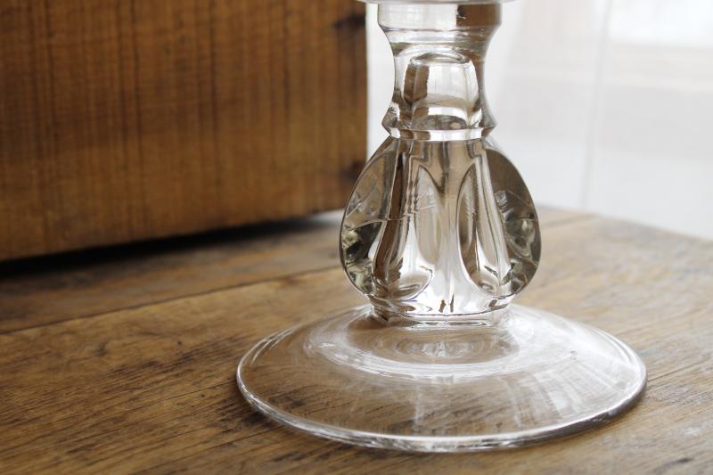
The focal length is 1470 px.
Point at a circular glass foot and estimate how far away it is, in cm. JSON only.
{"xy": [444, 380], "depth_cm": 41.3}
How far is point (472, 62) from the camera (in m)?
0.426
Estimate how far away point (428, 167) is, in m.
0.428
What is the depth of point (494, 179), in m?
0.433
